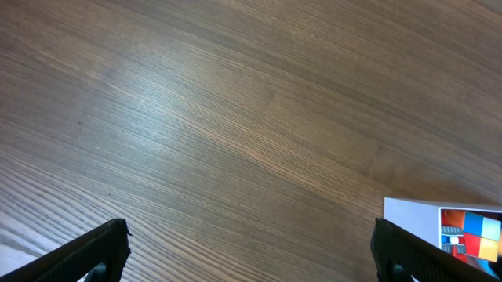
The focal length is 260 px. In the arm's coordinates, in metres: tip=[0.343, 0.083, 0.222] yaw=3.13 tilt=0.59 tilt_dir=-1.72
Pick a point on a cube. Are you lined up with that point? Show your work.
Cube: pixel (473, 224)
Spot straight below the gripper: (232, 191)
Offset right in the picture ≈ 0.277 m
Offset up in the picture ≈ -0.033 m
Picture right, in the arm's axes = (cos(yaw), sin(yaw)) = (cos(3.13), sin(3.13)) = (-1.000, 0.012)
Picture up, in the arm's axes = (-sin(yaw), cos(yaw)) = (-0.012, -1.000)
Move = offset right × picture right + offset up × picture up = 0.277 × (-1.000, 0.012) + (-0.033) × (-0.012, -1.000) = (-0.277, 0.036) m
New position = tip + move = (0.343, 0.083) + (-0.277, 0.036) = (0.066, 0.119) m
Distance to move = √((-0.277)² + 0.036²) = 0.279 m
Lined up (within 0.02 m)? 0.279 ≥ 0.02, so no
